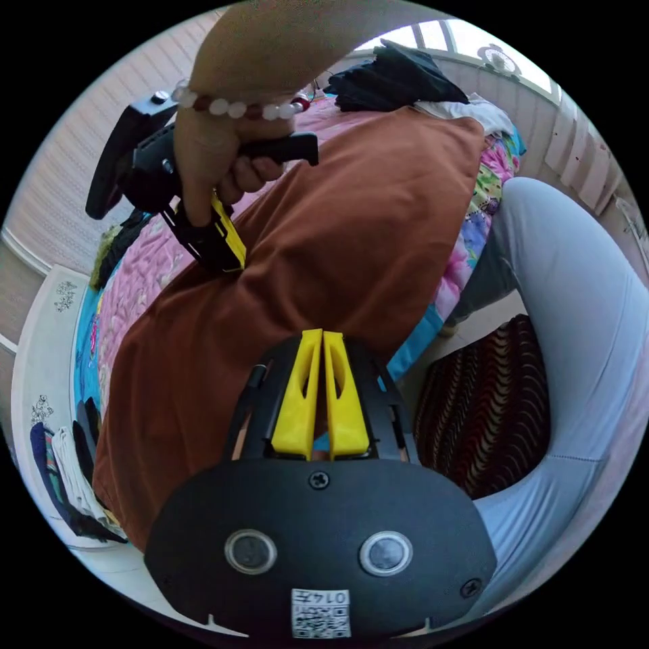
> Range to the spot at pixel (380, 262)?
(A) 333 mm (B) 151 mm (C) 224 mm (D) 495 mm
B
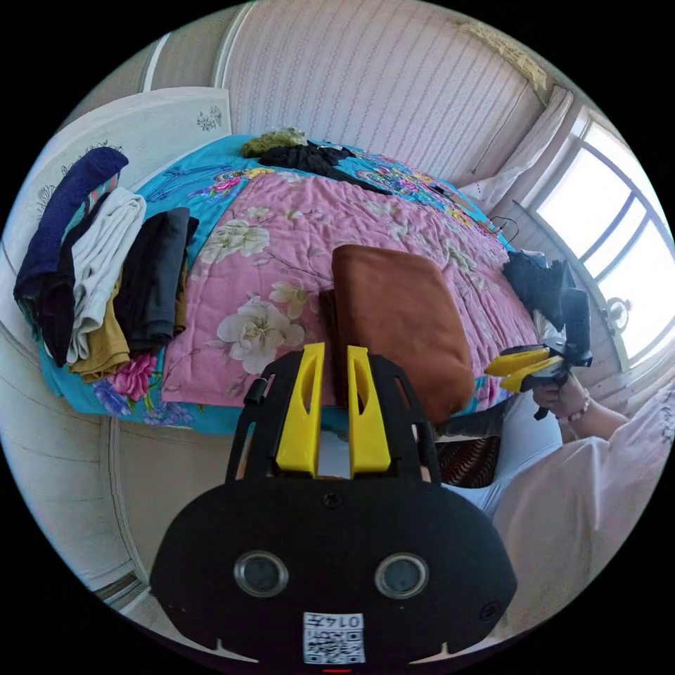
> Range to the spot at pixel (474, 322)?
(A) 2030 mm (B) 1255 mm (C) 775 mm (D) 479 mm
D
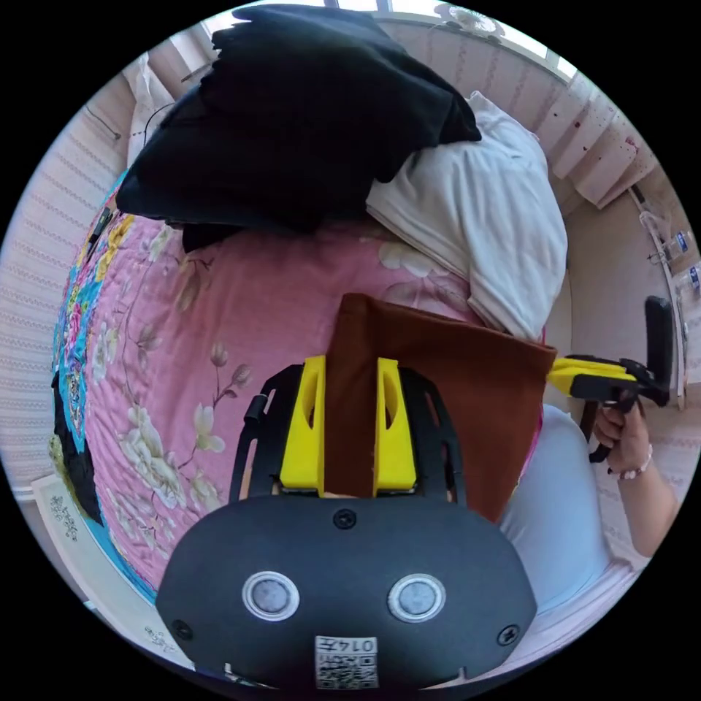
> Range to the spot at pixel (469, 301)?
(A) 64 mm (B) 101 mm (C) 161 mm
C
